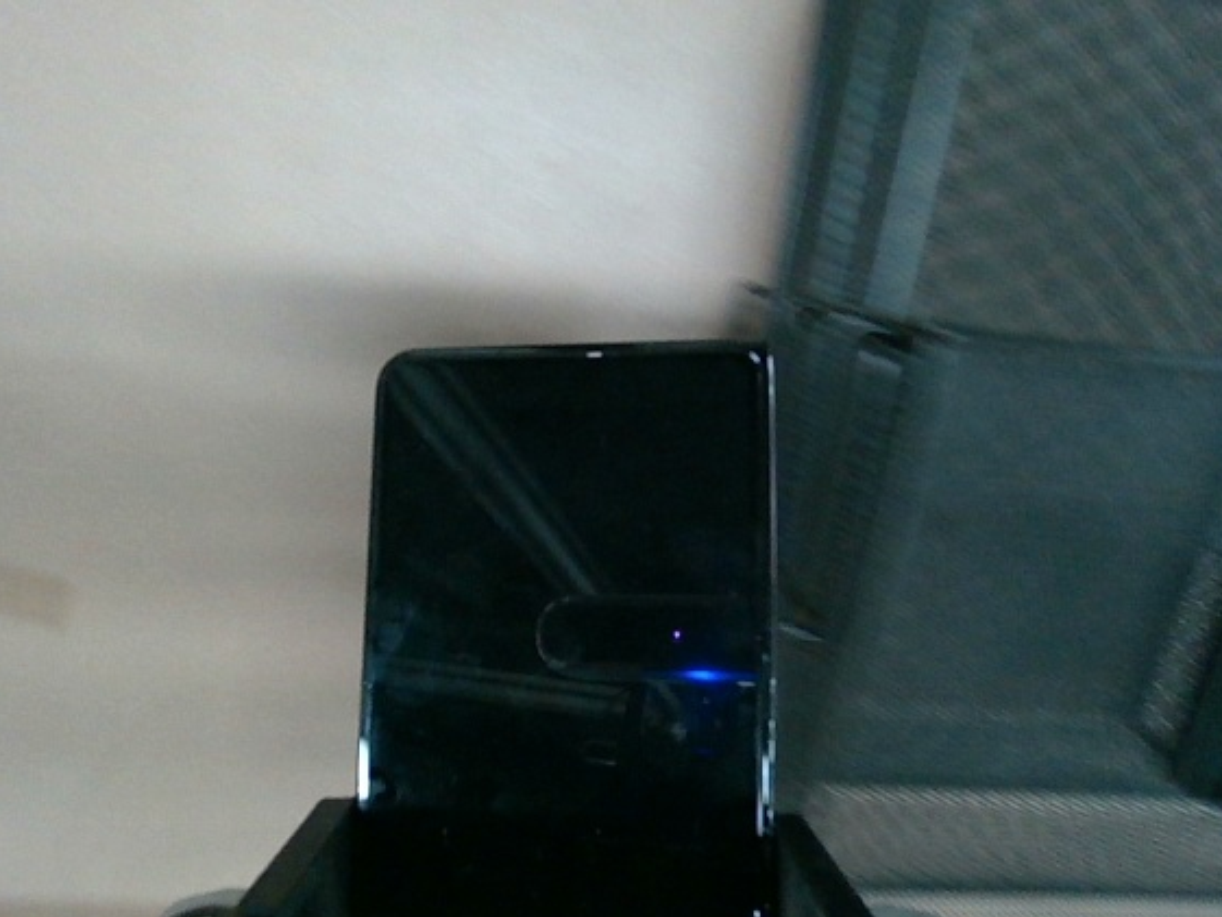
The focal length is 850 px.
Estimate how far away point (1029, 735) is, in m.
0.431
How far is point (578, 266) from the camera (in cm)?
33.3
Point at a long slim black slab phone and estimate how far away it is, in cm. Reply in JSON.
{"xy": [571, 656], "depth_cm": 13.6}
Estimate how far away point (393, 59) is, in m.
0.301
